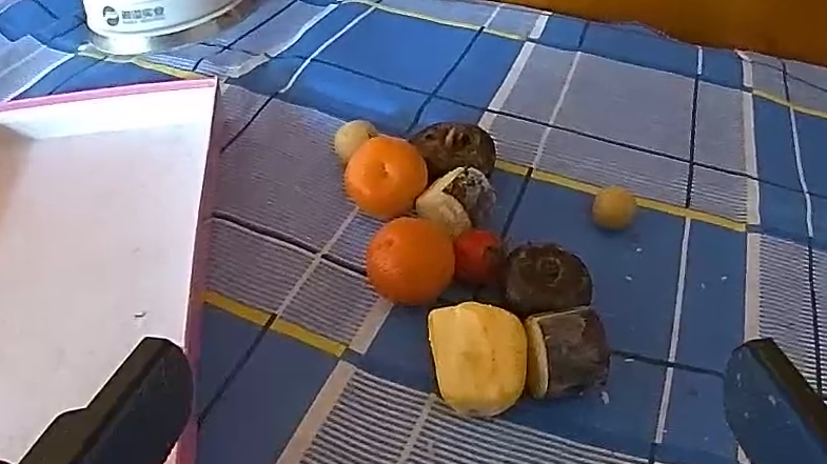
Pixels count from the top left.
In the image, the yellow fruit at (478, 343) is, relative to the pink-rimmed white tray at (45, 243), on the right.
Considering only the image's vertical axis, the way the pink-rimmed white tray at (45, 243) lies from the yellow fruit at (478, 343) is up.
